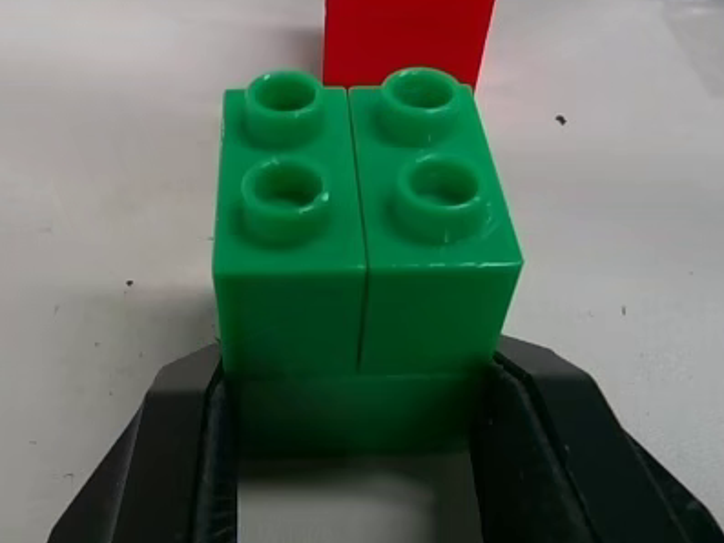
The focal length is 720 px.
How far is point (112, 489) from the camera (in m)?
0.077
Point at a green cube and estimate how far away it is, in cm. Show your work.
Pixel: (444, 257)
Edges: (365, 223), (509, 217)
Size in pixels = √((509 − 365)² + (223 − 217)²) = 144 px
Physical size ≈ 1.6 cm
Distance = focal length × physical size / size in pixels = 720 × 1.6 / 144 = 8.0 cm
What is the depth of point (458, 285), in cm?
7.8
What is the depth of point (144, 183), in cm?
13.2
